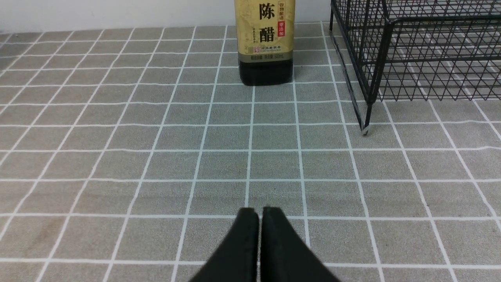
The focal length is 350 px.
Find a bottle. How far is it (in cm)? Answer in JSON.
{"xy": [263, 16], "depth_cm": 36.1}
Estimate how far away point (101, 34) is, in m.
0.54
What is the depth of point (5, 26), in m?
0.55
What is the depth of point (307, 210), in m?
0.29
